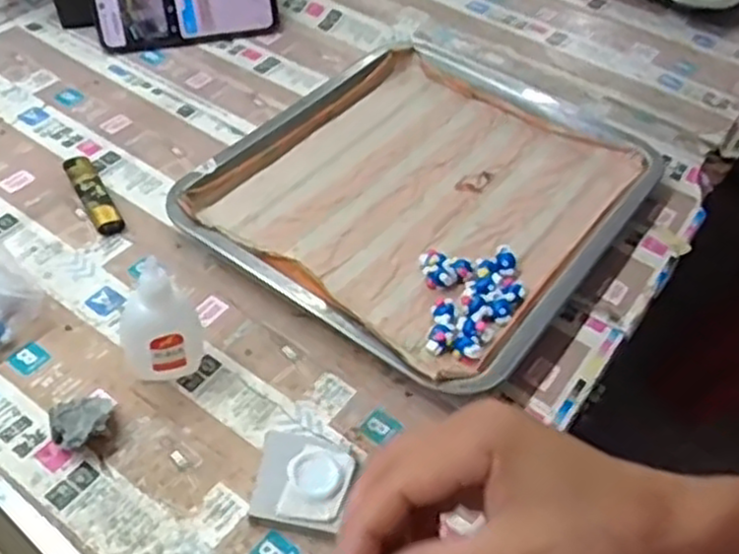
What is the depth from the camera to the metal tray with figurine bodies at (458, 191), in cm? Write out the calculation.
Edges: (214, 156), (525, 357)
Physical size across the line of sight: about 28.1 cm
Apparent size = sqrt((525 - 214)^2 + (357 - 156)^2) = 370 px
Focal length: about 750 px
Depth = focal length * physical size / apparent size = 750 * 28.1 / 370 = 57.0 cm
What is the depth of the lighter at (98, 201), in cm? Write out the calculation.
Edges: (73, 157), (114, 235)
Physical size across the line of sight: about 6.4 cm
Apparent size = sqrt((114 - 73)^2 + (235 - 157)^2) = 88 px
Depth = focal length * physical size / apparent size = 750 * 6.4 / 88 = 54.5 cm
